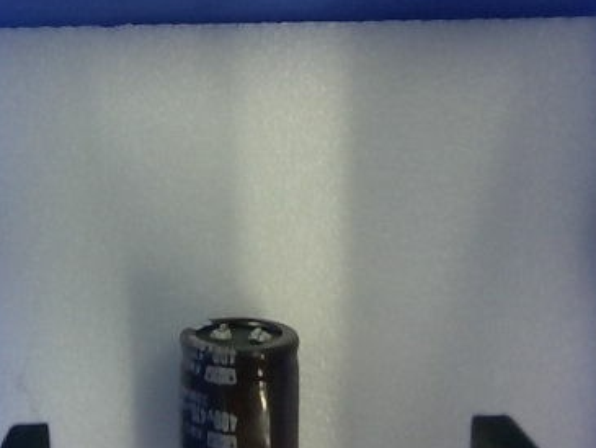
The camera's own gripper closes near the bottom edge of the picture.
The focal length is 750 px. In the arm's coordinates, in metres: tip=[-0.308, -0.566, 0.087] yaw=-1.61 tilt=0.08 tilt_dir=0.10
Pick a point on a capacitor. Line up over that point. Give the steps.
Capacitor: pixel (237, 360)
Where the gripper would land: (248, 389)
Error right in the image ≈ -0.002 m
Error up in the image ≈ 0.007 m
Image right, in the arm's axes = (cos(yaw), sin(yaw)) = (cos(-1.61), sin(-1.61)) = (-0.039, -0.999)
Image up, in the arm's axes = (-sin(yaw), cos(yaw)) = (0.999, -0.039)
Move = error right × image right + error up × image up = -0.002 × (-0.039, -0.999) + 0.007 × (0.999, -0.039) = (0.007, 0.002) m
Goal = tip + move = (-0.308, -0.566) + (0.007, 0.002) = (-0.301, -0.564) m
Distance to move = √(0.007² + 0.002²) = 0.007 m
Already lined up (within 0.02 m)? 0.007 < 0.02, so yes
